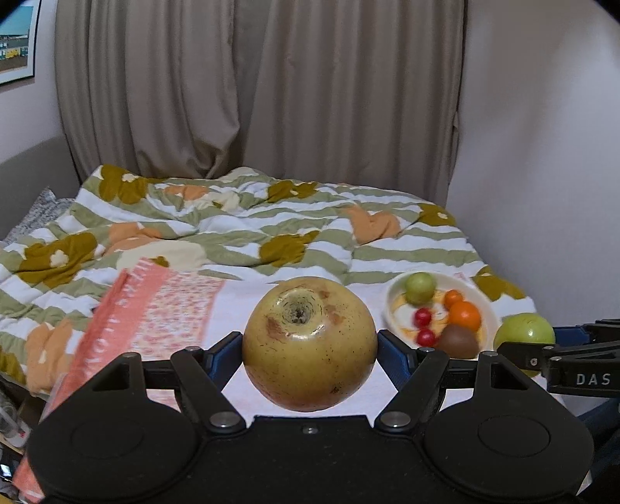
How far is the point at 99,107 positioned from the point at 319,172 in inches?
50.46

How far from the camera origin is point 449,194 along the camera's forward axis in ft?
4.49

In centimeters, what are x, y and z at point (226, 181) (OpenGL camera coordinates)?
(-39.6, 41.8, -126.9)

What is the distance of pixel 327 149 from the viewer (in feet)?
4.59

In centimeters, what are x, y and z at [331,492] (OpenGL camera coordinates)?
(0.4, -4.0, -4.1)

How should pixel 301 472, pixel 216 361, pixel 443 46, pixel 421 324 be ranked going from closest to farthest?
pixel 301 472, pixel 216 361, pixel 421 324, pixel 443 46

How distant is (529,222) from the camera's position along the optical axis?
808 millimetres

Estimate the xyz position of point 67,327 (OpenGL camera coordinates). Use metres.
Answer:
(-0.643, -0.150, -0.551)

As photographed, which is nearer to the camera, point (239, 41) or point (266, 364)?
point (266, 364)

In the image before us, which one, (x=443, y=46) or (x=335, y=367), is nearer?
(x=335, y=367)

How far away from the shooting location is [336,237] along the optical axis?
35.12 inches

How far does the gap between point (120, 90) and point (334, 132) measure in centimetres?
114.4

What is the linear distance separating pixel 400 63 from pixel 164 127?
118.2 centimetres

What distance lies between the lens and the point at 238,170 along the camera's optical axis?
53.19 inches

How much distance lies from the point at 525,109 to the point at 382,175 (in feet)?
2.88

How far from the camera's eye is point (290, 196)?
124.2 centimetres

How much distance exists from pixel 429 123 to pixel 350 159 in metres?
0.47

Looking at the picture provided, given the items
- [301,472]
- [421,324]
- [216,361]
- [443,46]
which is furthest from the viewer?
[443,46]

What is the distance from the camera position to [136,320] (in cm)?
38.4

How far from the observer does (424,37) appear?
98.5 cm

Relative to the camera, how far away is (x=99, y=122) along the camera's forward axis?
107.5 centimetres

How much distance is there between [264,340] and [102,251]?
965 mm
